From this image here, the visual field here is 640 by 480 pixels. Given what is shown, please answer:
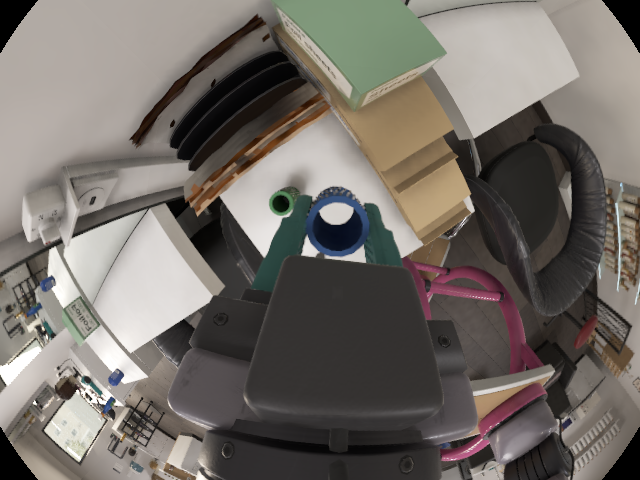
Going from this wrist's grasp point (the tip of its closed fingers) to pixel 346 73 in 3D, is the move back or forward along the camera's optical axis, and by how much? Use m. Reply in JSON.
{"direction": "back", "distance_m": 0.030}

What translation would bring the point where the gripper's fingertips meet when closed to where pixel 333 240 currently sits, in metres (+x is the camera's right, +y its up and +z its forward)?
(-0.004, -0.024, -0.013)

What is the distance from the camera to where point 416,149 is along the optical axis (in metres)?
0.208

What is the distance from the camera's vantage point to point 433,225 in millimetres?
305

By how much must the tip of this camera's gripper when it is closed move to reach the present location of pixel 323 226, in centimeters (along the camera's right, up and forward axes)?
(-1.0, -1.3, 0.7)

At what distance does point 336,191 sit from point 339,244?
3.5 centimetres

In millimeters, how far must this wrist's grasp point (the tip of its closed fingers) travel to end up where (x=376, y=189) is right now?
163

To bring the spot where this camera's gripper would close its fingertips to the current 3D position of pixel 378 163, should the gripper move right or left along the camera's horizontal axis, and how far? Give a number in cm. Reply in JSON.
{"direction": "right", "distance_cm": 4.9}

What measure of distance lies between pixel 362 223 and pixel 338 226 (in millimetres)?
59

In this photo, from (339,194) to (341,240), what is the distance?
0.115 ft

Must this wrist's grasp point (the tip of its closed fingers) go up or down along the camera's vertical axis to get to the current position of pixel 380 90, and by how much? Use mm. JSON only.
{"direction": "up", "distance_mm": 107}

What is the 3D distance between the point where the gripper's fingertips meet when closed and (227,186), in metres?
0.135

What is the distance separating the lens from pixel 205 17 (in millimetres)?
110

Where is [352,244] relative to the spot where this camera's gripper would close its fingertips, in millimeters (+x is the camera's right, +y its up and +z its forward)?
(7, -26, -30)

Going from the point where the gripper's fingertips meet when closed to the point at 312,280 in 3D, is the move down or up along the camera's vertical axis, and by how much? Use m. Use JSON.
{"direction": "down", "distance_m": 0.032}

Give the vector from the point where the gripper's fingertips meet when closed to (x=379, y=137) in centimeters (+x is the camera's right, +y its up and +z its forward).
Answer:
(4.8, 8.2, 4.1)

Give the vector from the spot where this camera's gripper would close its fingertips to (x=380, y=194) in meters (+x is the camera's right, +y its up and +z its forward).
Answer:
(0.074, 0.042, 0.142)

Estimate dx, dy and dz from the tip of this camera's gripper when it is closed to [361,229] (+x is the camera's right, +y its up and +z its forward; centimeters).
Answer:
(1.2, -1.7, -3.3)

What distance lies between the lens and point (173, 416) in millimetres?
2481

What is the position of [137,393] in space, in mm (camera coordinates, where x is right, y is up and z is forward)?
(-3350, -2818, 2404)
